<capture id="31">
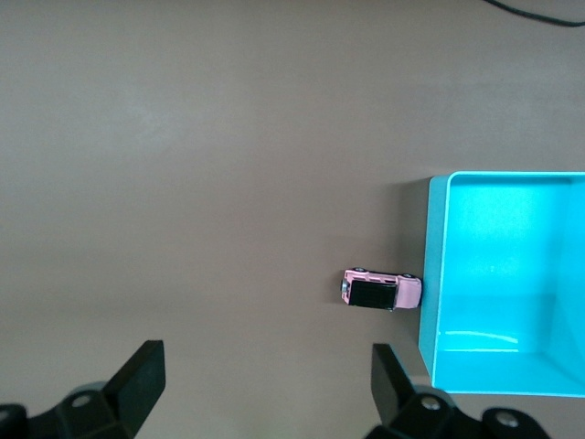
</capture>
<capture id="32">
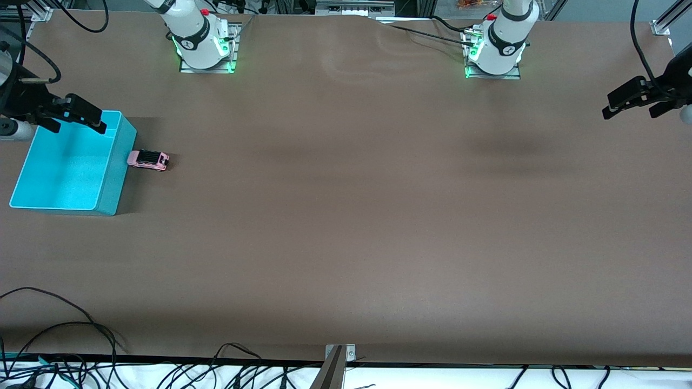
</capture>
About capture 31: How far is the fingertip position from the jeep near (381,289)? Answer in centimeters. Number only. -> 40.7
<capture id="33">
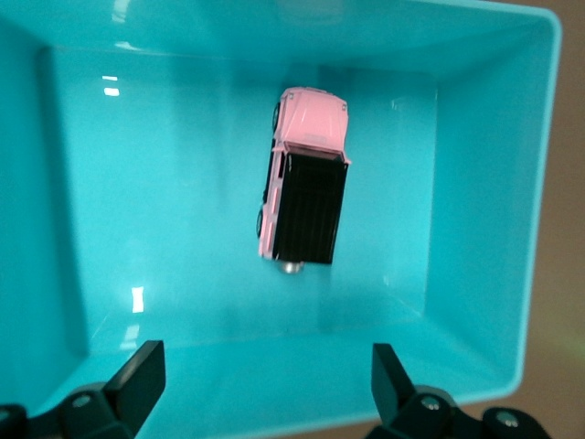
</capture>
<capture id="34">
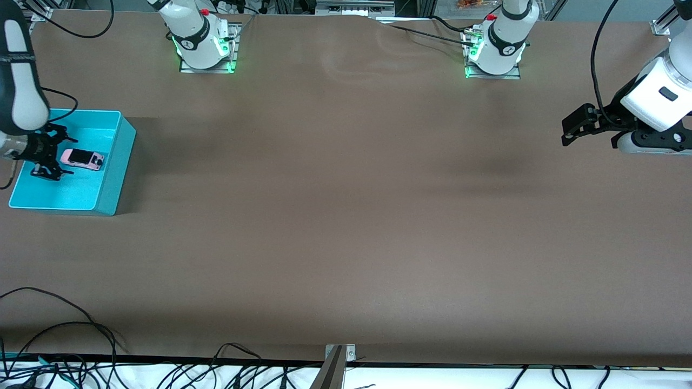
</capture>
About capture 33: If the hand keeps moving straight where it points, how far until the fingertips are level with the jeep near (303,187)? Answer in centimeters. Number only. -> 8.1
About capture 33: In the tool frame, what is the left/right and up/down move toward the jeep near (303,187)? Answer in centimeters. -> 1.8 right / 7.3 up
